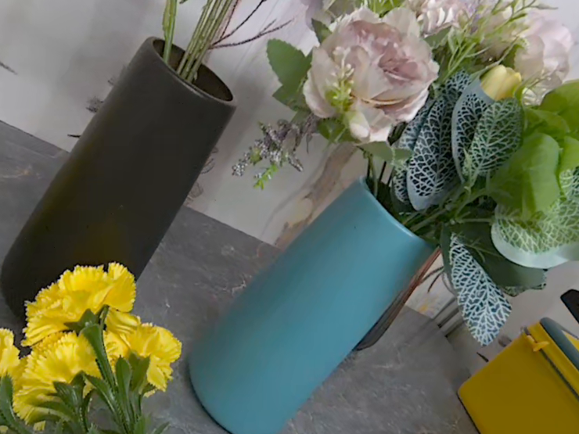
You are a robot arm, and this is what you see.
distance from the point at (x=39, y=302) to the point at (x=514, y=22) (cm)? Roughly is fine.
35 cm.

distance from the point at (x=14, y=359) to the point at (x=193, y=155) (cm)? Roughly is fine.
16 cm.

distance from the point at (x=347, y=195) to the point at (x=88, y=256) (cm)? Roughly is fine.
18 cm.

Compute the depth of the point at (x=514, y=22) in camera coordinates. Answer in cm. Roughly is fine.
39 cm.

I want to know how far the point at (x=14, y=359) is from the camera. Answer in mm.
272 mm.

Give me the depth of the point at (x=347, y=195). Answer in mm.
386 mm.

